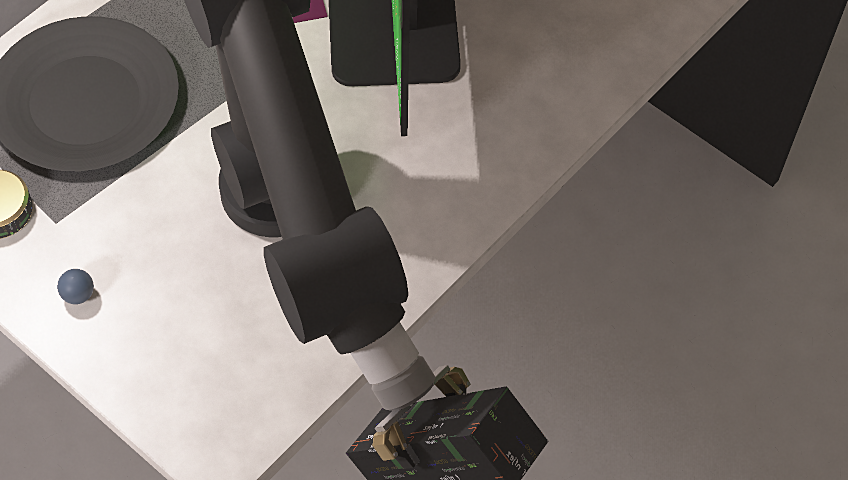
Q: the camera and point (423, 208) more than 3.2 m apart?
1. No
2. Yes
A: 1.
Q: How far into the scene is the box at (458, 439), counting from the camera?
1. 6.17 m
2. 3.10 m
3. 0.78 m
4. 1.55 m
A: 4.
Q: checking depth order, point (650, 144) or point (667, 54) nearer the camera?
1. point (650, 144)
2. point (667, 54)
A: 2.
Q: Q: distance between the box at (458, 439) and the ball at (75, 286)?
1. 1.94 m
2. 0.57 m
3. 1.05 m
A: 2.
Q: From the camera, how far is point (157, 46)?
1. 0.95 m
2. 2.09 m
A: 2.
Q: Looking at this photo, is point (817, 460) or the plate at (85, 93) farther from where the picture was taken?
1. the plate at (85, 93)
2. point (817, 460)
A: 2.
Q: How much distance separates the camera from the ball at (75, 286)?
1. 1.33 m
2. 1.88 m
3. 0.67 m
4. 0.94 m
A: 2.
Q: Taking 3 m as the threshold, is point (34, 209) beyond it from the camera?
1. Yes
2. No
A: 2.
